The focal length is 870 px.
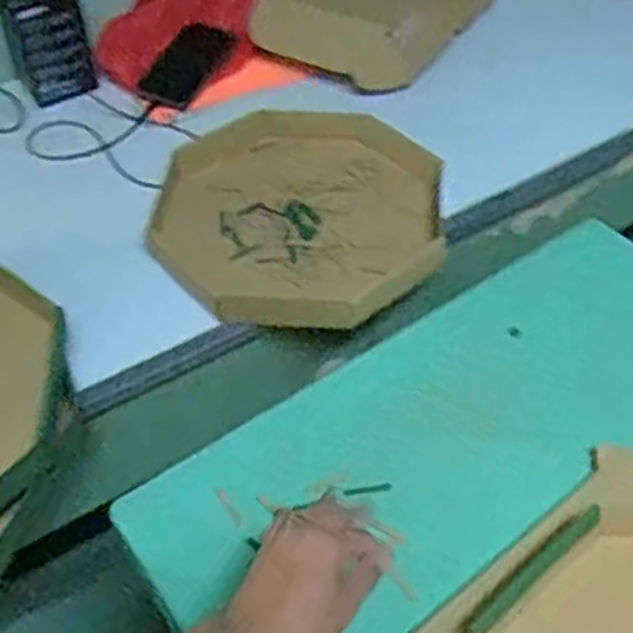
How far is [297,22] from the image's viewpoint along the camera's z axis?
1158 millimetres

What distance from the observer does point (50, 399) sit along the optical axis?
0.72 metres

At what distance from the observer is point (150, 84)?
3.492 ft

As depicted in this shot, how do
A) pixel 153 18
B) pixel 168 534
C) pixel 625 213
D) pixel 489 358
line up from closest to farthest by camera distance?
pixel 168 534, pixel 489 358, pixel 153 18, pixel 625 213

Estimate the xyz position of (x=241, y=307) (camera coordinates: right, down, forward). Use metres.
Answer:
(-0.070, -0.009, 0.820)

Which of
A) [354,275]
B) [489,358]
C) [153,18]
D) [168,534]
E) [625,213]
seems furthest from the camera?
[625,213]

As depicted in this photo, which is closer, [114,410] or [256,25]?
[114,410]

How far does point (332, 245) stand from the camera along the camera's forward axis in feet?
2.96

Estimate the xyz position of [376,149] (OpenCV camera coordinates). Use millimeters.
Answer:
(70, -195, 1015)

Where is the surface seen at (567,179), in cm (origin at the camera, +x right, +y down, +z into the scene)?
(29.3, -16.0, 102.2)

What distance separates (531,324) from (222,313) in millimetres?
302

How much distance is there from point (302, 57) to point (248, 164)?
28.6 cm

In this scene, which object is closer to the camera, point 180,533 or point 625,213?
point 180,533

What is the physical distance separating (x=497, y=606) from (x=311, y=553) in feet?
0.60

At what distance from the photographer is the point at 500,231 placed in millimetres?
994

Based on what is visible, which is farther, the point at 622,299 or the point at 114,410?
the point at 622,299

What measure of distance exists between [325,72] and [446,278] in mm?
399

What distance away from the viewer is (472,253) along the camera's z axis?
3.201 feet

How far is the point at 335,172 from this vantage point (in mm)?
1006

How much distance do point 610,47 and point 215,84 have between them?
60.0cm

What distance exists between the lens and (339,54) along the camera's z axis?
117.3cm

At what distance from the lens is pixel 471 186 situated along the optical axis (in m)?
1.27

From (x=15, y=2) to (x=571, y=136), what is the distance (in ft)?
2.64
